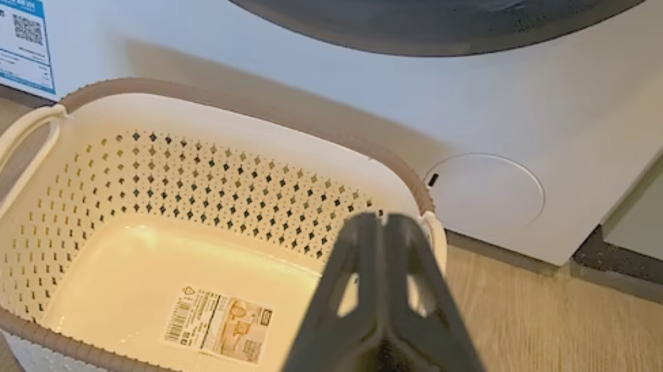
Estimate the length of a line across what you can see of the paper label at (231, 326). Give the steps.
Physical span ≈ 8.1 cm
Endpoints: (172, 312), (267, 336)
Apparent span = √((267 - 172)² + (336 - 312)²) = 98 px
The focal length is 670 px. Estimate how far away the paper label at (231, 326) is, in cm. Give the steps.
Distance from the camera = focal length × physical span / apparent span = 670 × 8.1 / 98 = 55.4 cm
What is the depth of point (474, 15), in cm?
43.8
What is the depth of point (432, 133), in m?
0.576
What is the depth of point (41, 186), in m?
0.490
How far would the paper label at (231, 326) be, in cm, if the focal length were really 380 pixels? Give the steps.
Distance from the camera = focal length × physical span / apparent span = 380 × 8.1 / 98 = 31.4 cm
